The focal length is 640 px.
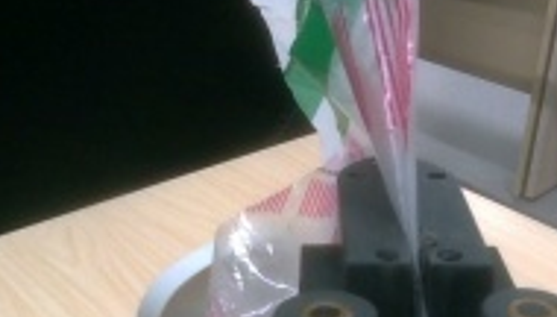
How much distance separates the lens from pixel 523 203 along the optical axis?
1979 mm

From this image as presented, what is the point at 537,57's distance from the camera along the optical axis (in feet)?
5.836

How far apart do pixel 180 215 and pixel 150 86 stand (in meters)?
0.380

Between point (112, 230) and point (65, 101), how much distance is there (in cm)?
34.6

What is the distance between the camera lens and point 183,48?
0.938m

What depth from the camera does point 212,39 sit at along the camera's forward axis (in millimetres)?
961

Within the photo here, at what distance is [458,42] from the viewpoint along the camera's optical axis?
1.975 meters

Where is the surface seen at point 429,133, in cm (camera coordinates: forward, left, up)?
(243.6, -58.9, 9.7)

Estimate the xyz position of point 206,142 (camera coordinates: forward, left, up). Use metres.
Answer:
(1.016, 0.110, 0.025)

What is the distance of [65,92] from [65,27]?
0.084m

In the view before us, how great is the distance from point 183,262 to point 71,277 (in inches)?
12.72

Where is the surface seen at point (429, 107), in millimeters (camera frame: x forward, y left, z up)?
(2640, -638, 216)

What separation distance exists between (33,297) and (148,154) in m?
0.484

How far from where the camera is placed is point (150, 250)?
545 mm

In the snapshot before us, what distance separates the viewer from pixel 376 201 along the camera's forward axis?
0.097m

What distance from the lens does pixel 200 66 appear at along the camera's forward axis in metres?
0.965

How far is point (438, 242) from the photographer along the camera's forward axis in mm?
84

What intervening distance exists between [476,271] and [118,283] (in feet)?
1.507
